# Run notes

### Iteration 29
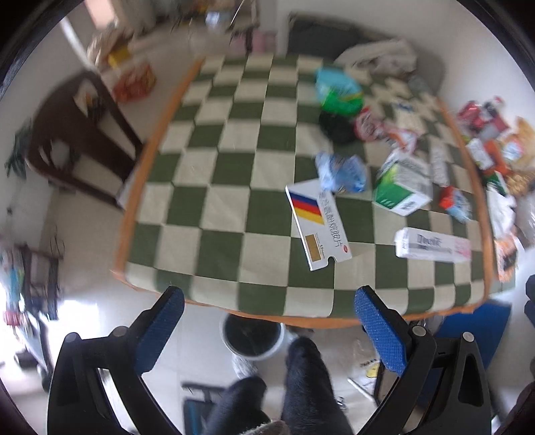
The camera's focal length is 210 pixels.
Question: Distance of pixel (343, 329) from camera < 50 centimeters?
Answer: no


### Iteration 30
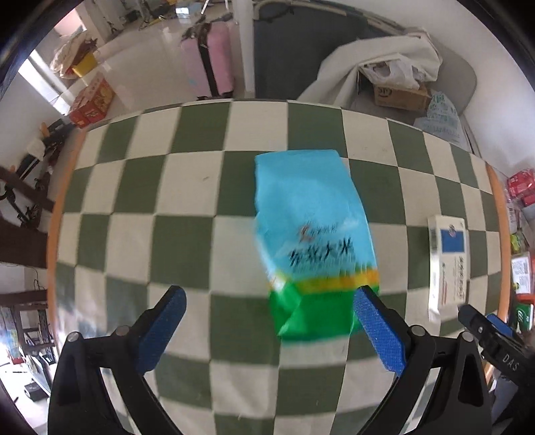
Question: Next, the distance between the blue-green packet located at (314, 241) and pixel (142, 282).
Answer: 19.2 centimeters

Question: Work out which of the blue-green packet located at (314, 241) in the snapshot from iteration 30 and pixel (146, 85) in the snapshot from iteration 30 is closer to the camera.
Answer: the blue-green packet located at (314, 241) in the snapshot from iteration 30

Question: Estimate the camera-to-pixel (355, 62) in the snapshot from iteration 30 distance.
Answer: 48.8 centimeters

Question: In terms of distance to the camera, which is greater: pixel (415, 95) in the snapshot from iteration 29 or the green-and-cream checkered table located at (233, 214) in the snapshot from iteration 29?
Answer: pixel (415, 95) in the snapshot from iteration 29

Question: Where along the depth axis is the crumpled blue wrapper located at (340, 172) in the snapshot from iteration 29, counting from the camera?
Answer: 31.4 centimeters

